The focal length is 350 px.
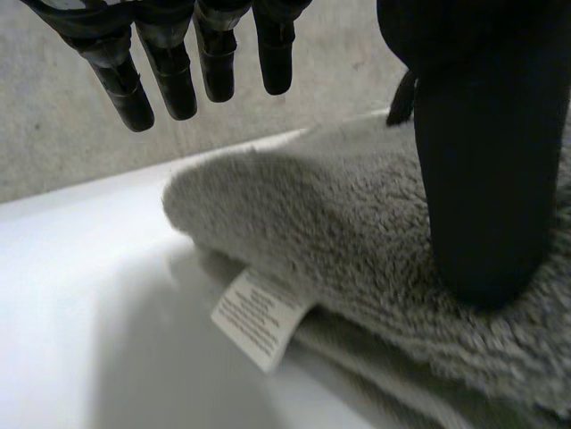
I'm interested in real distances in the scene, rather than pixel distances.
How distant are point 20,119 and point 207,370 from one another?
513 millimetres

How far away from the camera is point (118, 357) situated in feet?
0.749

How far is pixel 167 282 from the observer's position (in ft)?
0.960

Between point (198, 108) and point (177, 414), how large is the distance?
542mm

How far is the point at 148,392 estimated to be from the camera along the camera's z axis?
8.21 inches

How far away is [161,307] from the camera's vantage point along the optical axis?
26.8 centimetres

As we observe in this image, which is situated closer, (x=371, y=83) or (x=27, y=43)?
(x=27, y=43)

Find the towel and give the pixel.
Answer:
[330, 232]

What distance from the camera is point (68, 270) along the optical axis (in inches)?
12.34

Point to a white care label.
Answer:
[260, 316]

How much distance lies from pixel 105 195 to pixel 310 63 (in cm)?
47.4

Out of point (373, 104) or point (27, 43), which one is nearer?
point (27, 43)

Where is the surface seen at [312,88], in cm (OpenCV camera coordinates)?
(5.5, -26.9, 73.3)

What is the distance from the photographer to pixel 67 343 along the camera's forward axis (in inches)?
9.38

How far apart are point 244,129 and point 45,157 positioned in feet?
1.109

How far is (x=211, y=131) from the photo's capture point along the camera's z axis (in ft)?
2.150

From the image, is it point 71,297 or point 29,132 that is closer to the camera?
point 71,297

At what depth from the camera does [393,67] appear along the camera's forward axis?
0.822 metres

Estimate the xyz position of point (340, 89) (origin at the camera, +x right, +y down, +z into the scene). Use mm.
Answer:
(118, -280, 766)
